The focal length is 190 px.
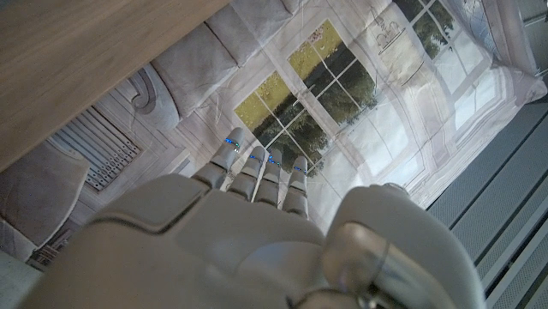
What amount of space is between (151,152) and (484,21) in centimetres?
116.4

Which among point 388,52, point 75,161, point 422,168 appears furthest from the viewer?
point 422,168

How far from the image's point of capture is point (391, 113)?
545mm

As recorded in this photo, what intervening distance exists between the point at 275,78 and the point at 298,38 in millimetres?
114

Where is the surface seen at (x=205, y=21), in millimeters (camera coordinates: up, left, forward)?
(312, 174, 462)

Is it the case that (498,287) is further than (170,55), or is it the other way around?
(498,287)

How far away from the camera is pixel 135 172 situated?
47.2 cm

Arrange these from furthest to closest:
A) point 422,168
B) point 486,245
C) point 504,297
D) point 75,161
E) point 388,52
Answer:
1. point 486,245
2. point 504,297
3. point 422,168
4. point 388,52
5. point 75,161

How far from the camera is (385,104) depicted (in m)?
0.538

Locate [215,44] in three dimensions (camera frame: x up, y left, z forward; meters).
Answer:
(0.267, 0.154, 0.472)

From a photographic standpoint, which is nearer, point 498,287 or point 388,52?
point 388,52

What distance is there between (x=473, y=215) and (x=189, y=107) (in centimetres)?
171.3

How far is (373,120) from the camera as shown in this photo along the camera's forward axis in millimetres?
536

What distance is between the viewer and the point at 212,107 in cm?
49.2

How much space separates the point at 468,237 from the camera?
1156 mm

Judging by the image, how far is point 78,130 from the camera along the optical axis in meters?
0.426

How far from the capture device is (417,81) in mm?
555

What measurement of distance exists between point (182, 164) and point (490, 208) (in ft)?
5.808

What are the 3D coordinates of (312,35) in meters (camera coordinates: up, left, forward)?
(0.310, -0.093, 0.509)

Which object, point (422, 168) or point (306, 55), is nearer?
point (306, 55)

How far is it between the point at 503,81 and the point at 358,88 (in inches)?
21.71

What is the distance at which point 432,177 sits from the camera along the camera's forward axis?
68.2 centimetres

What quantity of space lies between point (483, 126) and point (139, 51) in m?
1.062
